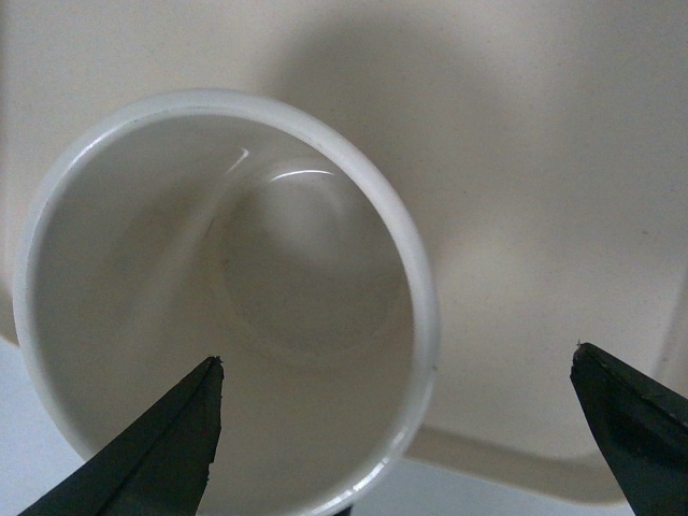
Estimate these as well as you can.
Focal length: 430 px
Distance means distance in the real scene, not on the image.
Question: Could you work out the distance between the spot at (x=438, y=449) and the spot at (x=86, y=450)?
Answer: 127 millimetres.

Question: Could you work out the distance between the spot at (x=46, y=275) and the spot at (x=657, y=169)?
Answer: 185 millimetres.

Question: Could you work out the distance between the spot at (x=383, y=458) and the spot at (x=616, y=452)?
Answer: 48 millimetres.

Question: I'd like the distance from the camera to the spot at (x=616, y=452).
Answer: 86 millimetres.

